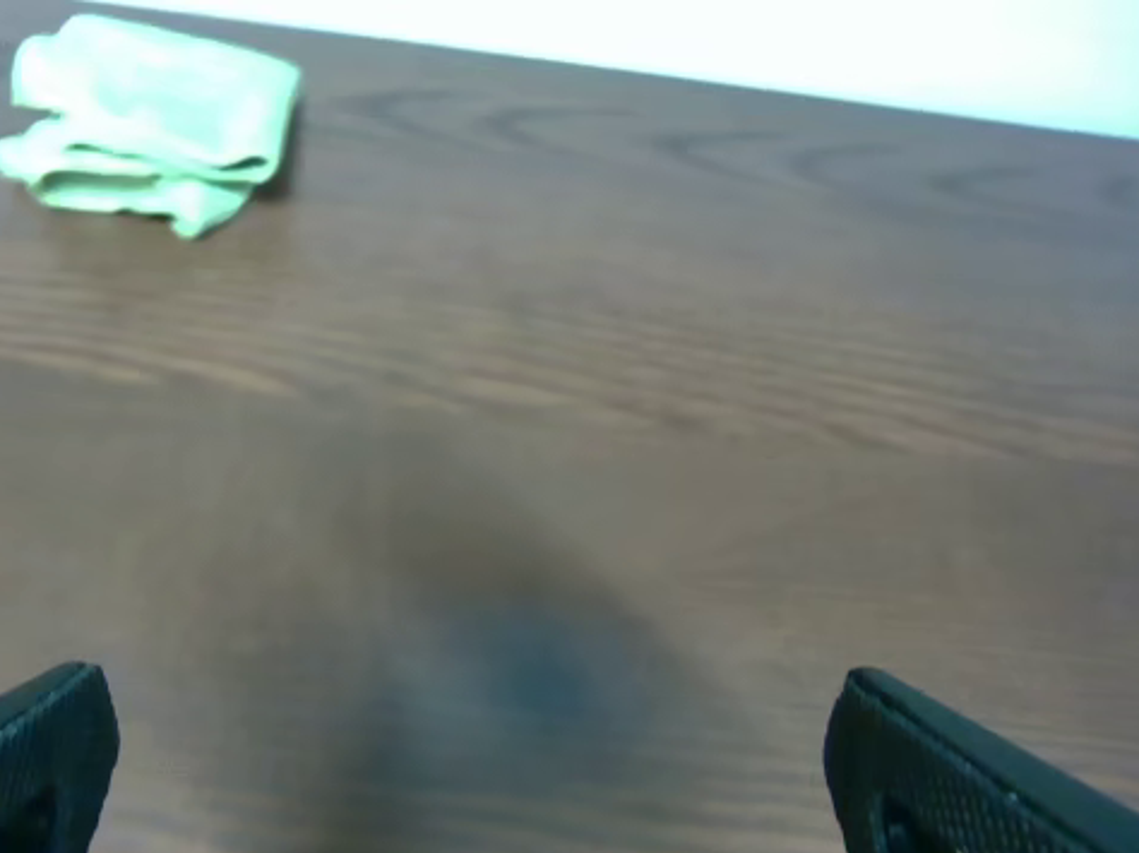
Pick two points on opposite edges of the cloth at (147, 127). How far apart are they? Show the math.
Actual size ≈ 13.2 cm
Opposite edges: (12, 95), (279, 159)
Size in the image = √((279 - 12)² + (159 - 95)²) = 275 px
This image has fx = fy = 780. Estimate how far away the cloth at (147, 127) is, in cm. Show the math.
Depth = focal length × actual size / size in the image = 780 × 13.2 / 275 = 37.4 cm
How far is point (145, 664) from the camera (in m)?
0.26
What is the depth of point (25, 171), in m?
0.38
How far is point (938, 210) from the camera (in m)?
0.51
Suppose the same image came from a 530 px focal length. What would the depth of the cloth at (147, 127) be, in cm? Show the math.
Depth = focal length × actual size / size in the image = 530 × 13.2 / 275 = 25.4 cm
